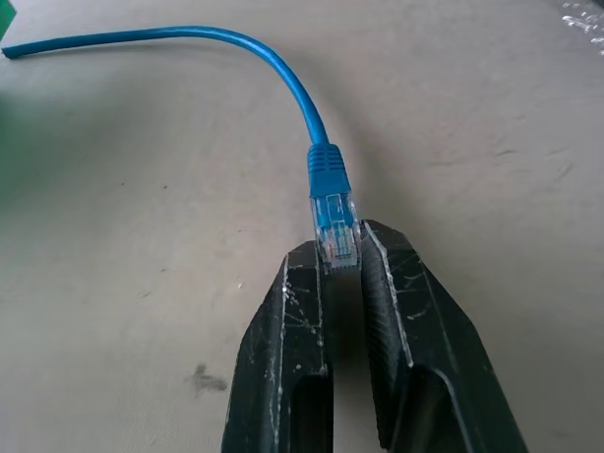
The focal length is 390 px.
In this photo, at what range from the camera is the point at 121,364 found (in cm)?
9.8

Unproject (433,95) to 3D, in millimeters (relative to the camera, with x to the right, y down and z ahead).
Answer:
(51, -51, 150)

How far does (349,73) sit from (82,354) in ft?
0.46

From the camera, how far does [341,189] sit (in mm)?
103

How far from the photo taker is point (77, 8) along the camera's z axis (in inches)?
9.32

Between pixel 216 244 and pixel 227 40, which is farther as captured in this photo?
pixel 227 40

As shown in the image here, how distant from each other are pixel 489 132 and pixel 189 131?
109mm

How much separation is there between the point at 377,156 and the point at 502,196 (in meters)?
0.04

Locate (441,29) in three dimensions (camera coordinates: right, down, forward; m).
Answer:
(0.067, -0.095, 0.184)

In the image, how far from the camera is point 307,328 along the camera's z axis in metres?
0.06

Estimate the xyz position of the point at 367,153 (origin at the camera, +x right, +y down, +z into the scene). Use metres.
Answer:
(0.022, -0.025, 0.131)

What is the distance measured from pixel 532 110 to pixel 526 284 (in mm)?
76

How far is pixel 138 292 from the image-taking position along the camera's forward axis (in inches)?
4.31

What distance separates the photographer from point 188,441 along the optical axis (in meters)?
0.09

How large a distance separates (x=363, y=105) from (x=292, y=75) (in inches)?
1.15

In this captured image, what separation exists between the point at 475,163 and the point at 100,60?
0.597 feet

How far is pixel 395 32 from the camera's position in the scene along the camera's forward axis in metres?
0.18

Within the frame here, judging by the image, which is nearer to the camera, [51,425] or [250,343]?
[250,343]

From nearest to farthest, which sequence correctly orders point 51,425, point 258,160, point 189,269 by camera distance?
point 51,425 → point 189,269 → point 258,160

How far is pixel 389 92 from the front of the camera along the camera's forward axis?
15.3cm

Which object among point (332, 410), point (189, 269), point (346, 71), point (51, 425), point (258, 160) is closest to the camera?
point (332, 410)

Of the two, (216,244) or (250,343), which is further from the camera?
(216,244)

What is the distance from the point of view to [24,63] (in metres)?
0.20
